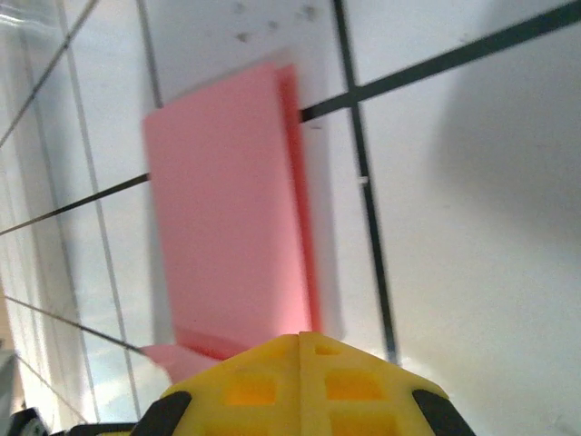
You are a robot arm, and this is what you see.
**So how far away from us is the folded paper near (x=227, y=218) in this picture, in cm? Digits only.**
13.8

**Work out how far point (x=142, y=30) is from the camera's viewpoint. (in cm) Digits only.**
16.1

**If I'm looking through this camera, how far away is point (x=231, y=325), in cm? Digits only.**
14.7

**What distance separates point (x=435, y=165) from the camera, in cm? Digits only.**
8.2

**depth check: point (x=549, y=159) beyond point (x=279, y=57)? Yes or no?**
no

**From where the camera is, is point (x=376, y=366) the more distant one compared to point (x=20, y=75)? Yes or no?**
no

